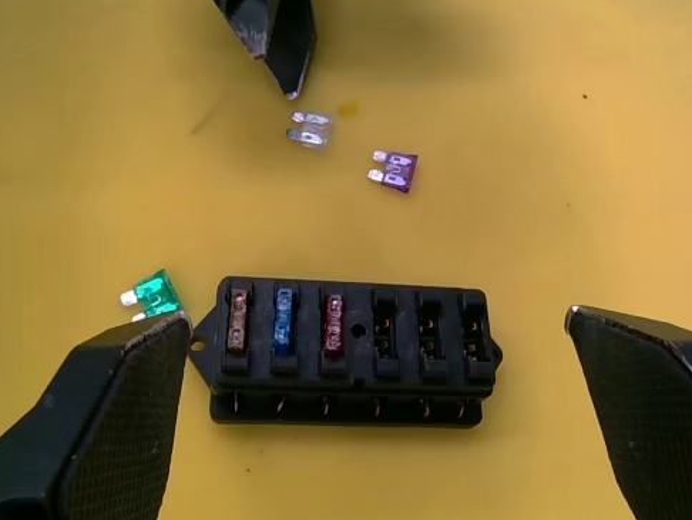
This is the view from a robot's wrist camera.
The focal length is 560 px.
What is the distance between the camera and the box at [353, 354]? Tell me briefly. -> Somewhere near 17.2 cm.
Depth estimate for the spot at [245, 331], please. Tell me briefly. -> Looks like 16.8 cm.
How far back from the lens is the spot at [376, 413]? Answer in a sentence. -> It's about 18.1 cm away.
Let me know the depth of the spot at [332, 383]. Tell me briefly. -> 16.8 cm from the camera.
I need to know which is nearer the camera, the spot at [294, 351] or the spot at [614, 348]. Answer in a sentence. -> Pretty sure it's the spot at [614, 348].
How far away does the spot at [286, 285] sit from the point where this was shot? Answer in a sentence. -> The spot at [286, 285] sits about 17.9 cm away.
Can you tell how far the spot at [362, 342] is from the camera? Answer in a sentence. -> It's roughly 17.4 cm from the lens.
